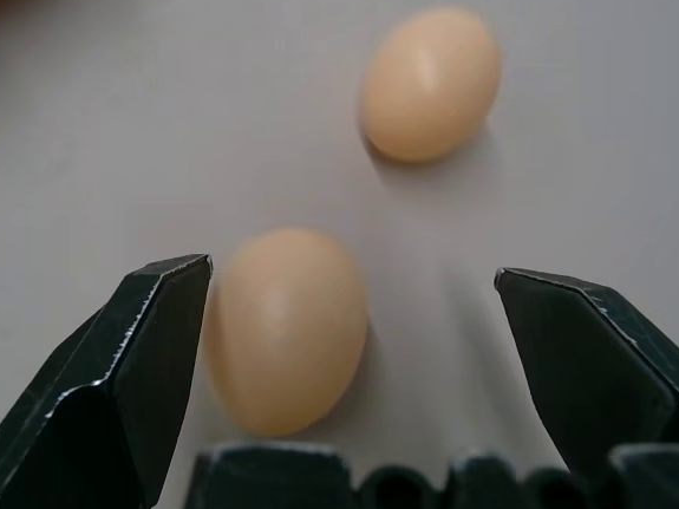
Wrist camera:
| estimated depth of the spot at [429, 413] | 12.2 centimetres |
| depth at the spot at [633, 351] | 6.3 centimetres |
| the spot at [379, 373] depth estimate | 12.3 centimetres |
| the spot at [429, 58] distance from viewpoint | 12.7 centimetres |
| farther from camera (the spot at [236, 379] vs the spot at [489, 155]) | The spot at [489, 155] |
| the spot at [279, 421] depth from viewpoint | 9.7 centimetres |
